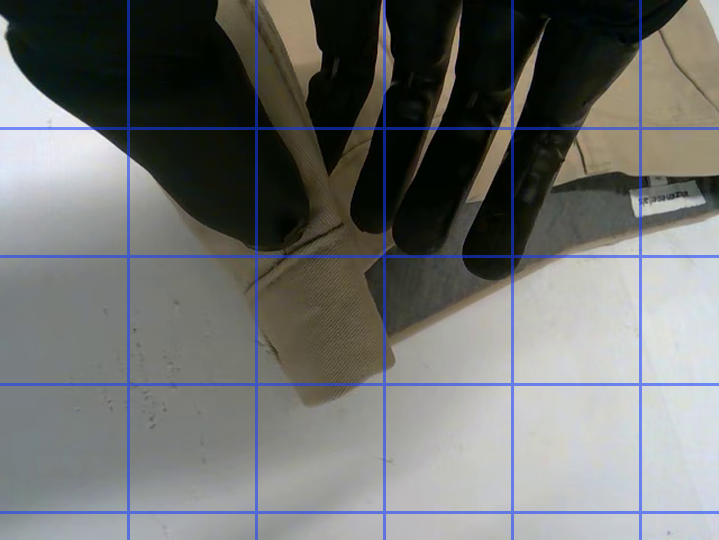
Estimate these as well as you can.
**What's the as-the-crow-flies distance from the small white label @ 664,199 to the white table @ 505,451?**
About 20 centimetres.

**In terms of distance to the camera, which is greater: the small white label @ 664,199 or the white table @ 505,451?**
The small white label.

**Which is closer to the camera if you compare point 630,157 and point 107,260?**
Point 107,260.

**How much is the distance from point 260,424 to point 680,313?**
About 25 centimetres.

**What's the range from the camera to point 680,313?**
About 26 centimetres.

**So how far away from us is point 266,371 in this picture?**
About 16 centimetres.

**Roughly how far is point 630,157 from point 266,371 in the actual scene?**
About 22 centimetres.

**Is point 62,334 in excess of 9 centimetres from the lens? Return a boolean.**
True

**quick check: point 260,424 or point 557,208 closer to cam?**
Point 260,424.

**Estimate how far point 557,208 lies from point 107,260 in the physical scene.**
About 21 centimetres.

